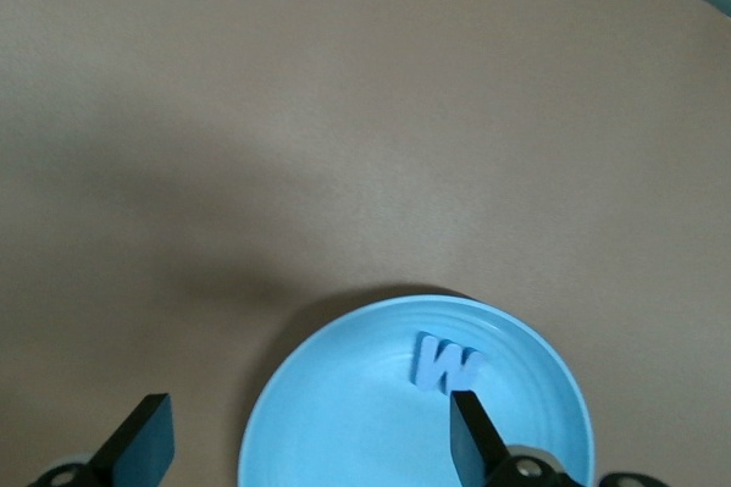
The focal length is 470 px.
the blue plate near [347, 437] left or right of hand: right
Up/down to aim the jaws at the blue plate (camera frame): down
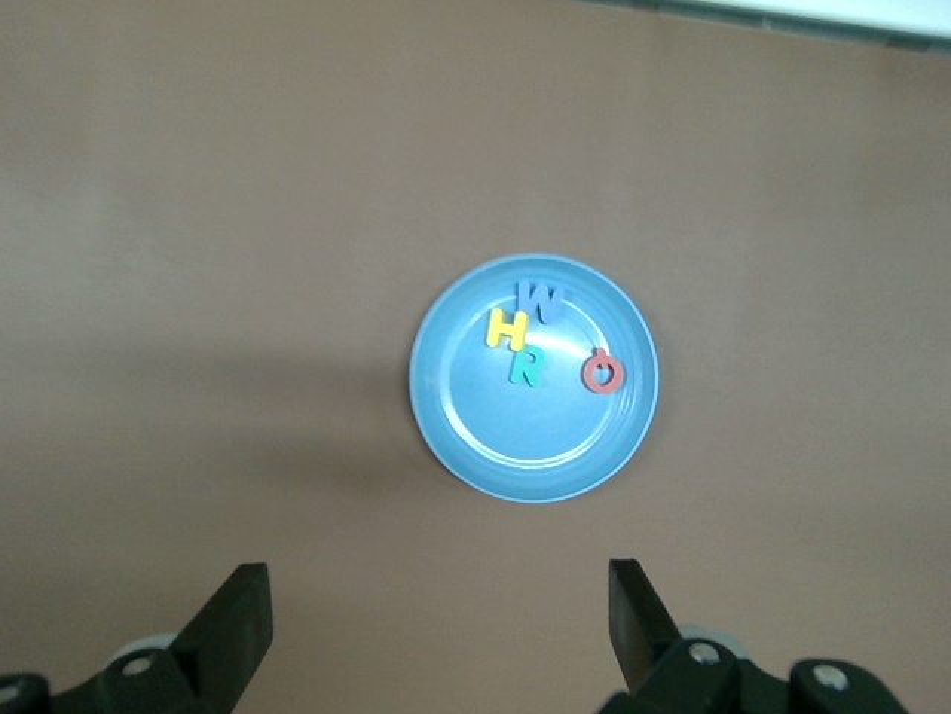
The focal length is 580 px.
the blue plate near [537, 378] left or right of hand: right
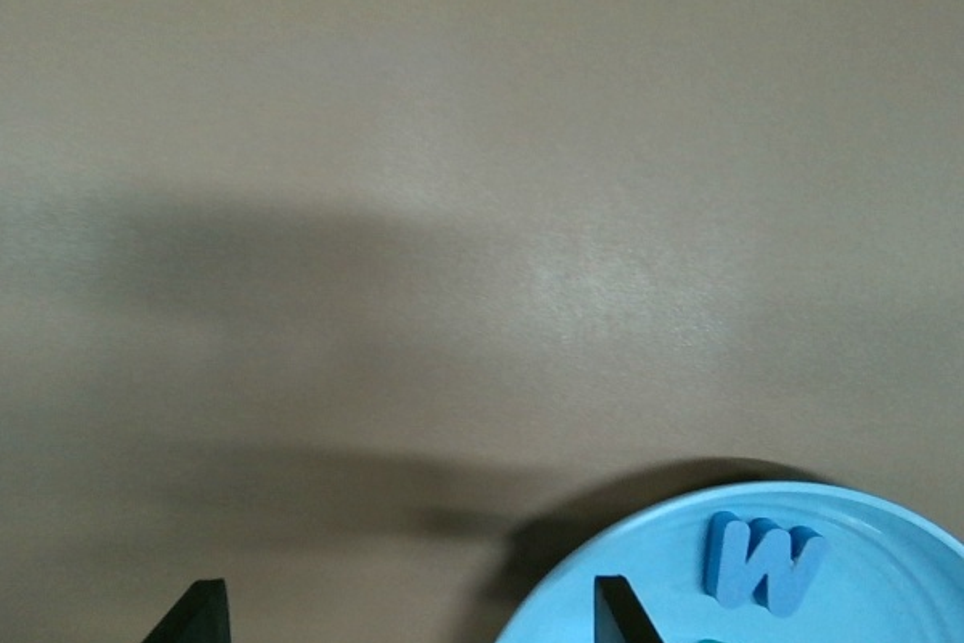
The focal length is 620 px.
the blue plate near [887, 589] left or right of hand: right
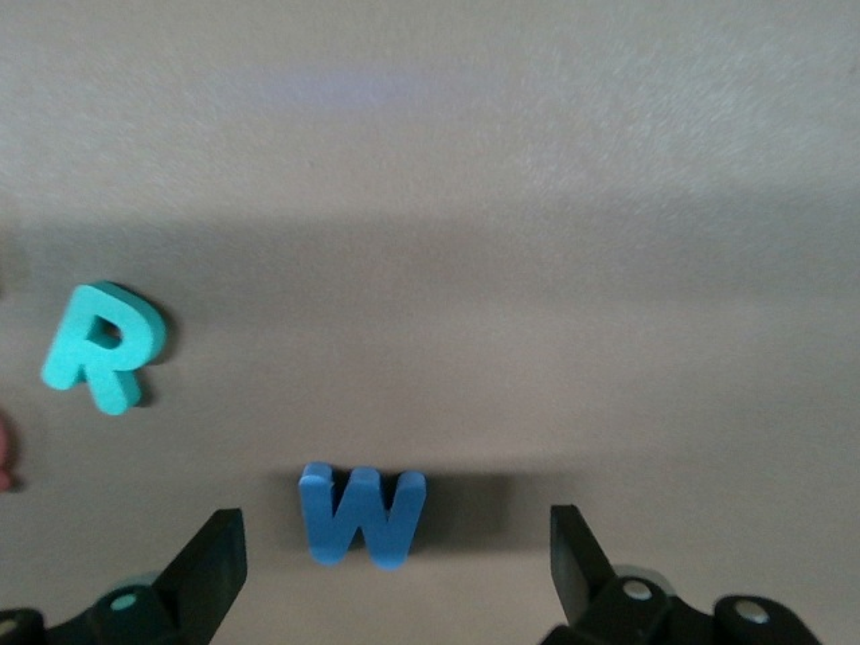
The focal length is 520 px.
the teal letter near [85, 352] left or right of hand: left
